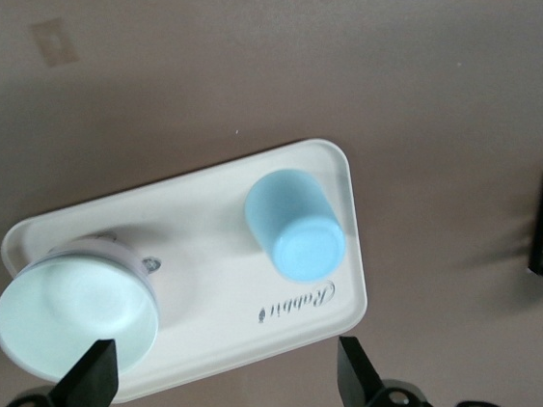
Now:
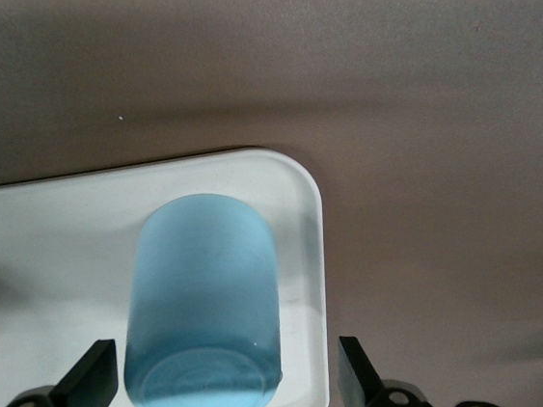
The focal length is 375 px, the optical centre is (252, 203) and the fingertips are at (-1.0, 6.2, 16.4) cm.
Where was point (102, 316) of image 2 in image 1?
[226, 254]
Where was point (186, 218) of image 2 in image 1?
[278, 181]
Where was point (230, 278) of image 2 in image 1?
[314, 199]
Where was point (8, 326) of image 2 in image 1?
[169, 267]
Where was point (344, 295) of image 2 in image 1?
[368, 227]
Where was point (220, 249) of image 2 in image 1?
[301, 189]
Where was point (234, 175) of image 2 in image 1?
[298, 156]
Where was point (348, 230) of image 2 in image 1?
[366, 181]
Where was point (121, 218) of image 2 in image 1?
[236, 189]
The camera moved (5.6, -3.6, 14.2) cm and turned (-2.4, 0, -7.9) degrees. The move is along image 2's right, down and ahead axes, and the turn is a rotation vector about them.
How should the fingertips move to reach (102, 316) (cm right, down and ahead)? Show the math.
Same point in image 1: (226, 254)
Lens distortion: small
With the camera's turn undone = (226, 254) rotated by (2.4, 0, 7.9) degrees = (220, 234)
Parallax in x = 220 - 102 = 118 px
Pixels from centre = 220 - 252 = -32 px
Depth = (focal length * move right - pixels from centre * move ahead) / parallax = (375 * 5.6 - (-32) * 14.2) / 118 = (2100 - (-454.4)) / 118 = 2554.4 / 118 = 21.6 cm
Right of the camera = (x - centre x) * depth / focal length = (102 - 252) * 21.6 / 375 = -8.6 cm
Down from the camera = (y - centre y) * depth / focal length = (316 - 203) * 21.6 / 375 = 6.5 cm
From the fingertips = (right, down, depth) - fingertips = (-8.6, 6.5, 21.6) - (-1.0, 6.2, 16.4) = (-7.6, 0.3, 5.2) cm
Between the fingers? no
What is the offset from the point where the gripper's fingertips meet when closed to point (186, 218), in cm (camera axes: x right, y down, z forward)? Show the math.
Same point in image 1: (278, 181)
Lens distortion: small
With the camera's turn undone = (278, 181) rotated by (2.4, 0, 7.9) degrees = (282, 169)
Parallax in x = 282 - 186 = 96 px
Pixels from centre = 282 - 252 = 30 px
Depth = (focal length * move right - pixels from centre * move ahead) / parallax = (375 * 5.6 - 30 * 14.2) / 96 = (2100 - 426) / 96 = 1674 / 96 = 17.4 cm
Right of the camera = (x - centre x) * depth / focal length = (186 - 252) * 17.4 / 375 = -3.1 cm
Down from the camera = (y - centre y) * depth / focal length = (218 - 203) * 17.4 / 375 = 0.7 cm
From the fingertips = (right, down, depth) - fingertips = (-3.1, 0.7, 17.4) - (-1.0, 6.2, 16.4) = (-2.1, -5.5, 1.0) cm
Between the fingers? no
